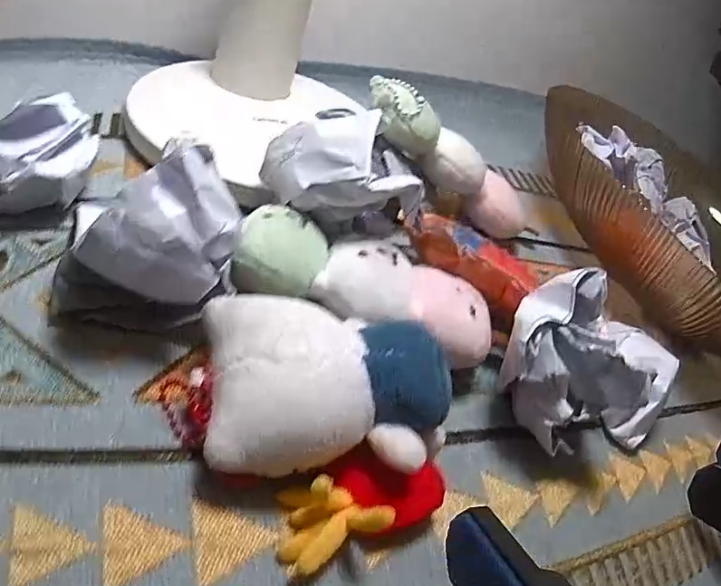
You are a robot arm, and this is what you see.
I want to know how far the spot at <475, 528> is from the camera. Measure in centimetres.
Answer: ~10.3 cm.
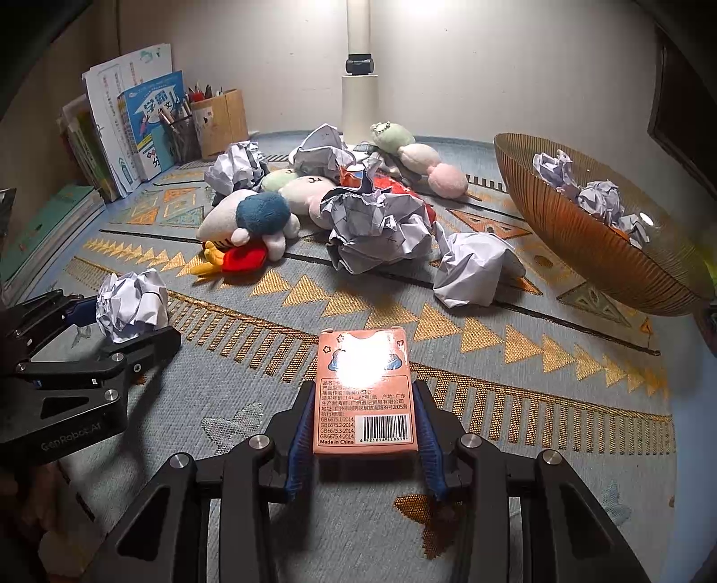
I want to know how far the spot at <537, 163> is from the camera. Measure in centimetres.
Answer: ~21.6 cm.
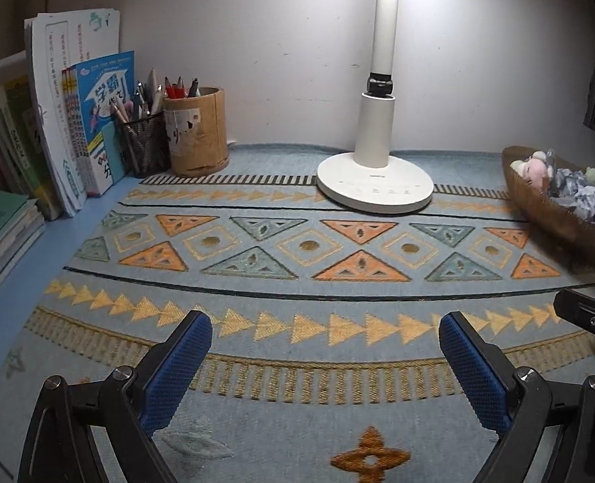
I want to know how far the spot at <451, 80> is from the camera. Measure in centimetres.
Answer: ~34.7 cm.
